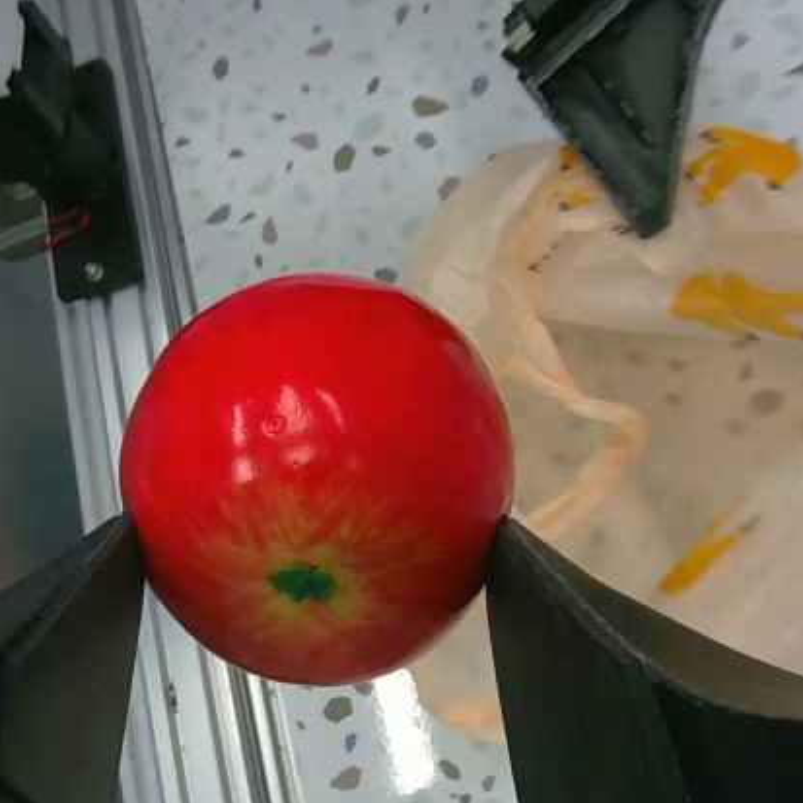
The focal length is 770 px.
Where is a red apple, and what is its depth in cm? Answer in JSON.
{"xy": [315, 479], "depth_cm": 11.9}
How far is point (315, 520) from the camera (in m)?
0.12
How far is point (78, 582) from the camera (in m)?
0.11
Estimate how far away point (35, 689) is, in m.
0.09
